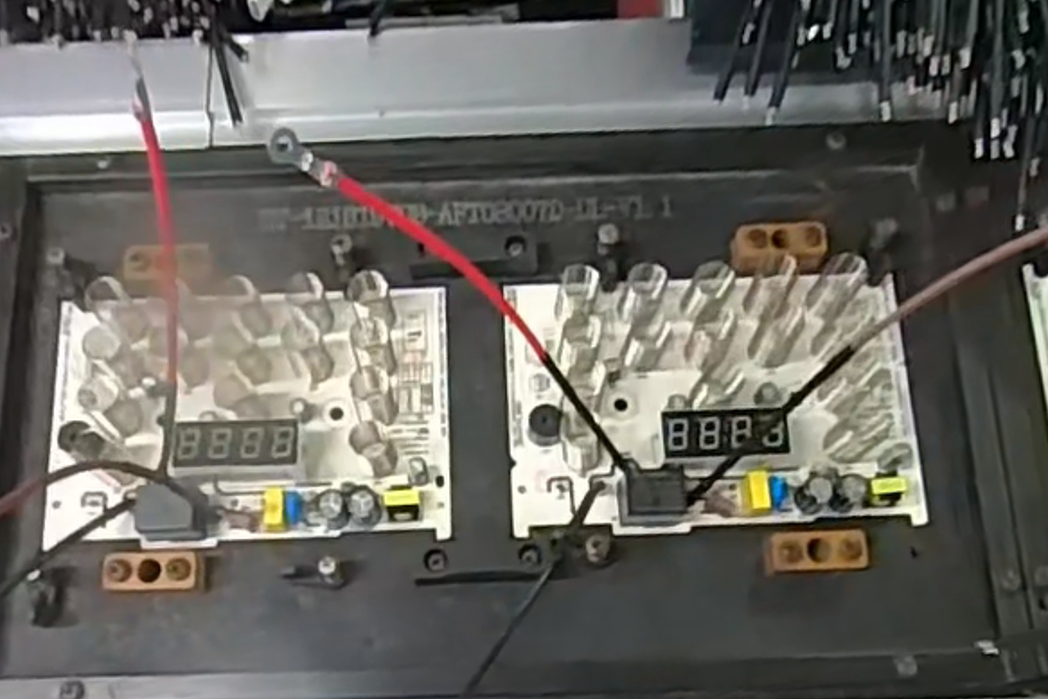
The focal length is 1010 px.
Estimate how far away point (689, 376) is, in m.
0.327
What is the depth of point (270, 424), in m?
0.330
